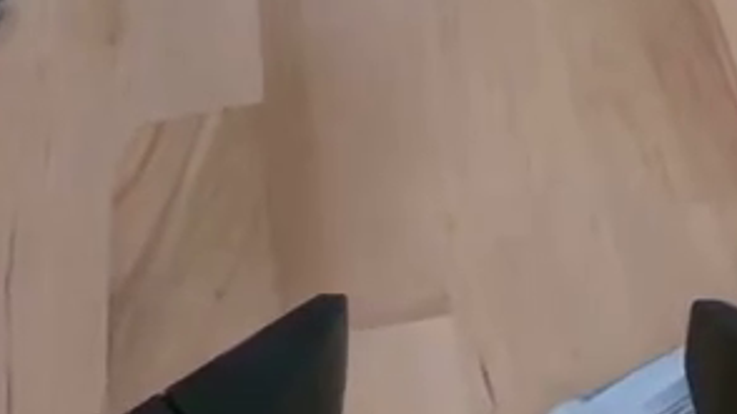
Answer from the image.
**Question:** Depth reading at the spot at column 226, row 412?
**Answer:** 7.4 cm.

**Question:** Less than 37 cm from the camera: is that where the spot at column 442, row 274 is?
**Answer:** Yep.

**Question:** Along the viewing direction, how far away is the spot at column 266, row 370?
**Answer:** 8.3 cm.

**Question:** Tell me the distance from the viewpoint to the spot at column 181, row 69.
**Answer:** 26.6 cm.

